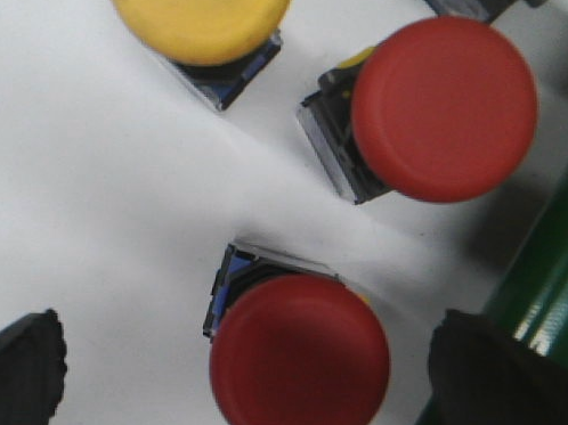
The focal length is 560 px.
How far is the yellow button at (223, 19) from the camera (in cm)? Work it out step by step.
Actual span ≈ 3.1 cm
Edges: (123, 19), (280, 19)
Apparent span = 280 − 123 = 157 px
Distance from the camera = focal length × actual span / apparent span = 560 × 3.1 / 157 = 11.1 cm
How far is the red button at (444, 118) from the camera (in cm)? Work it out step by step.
Actual span ≈ 3.7 cm
Edges: (444, 17), (444, 201)
Apparent span = 201 − 17 = 184 px
Distance from the camera = focal length × actual span / apparent span = 560 × 3.7 / 184 = 11.3 cm
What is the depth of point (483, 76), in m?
0.114
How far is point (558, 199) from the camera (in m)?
0.133
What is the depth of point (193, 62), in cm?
11.4
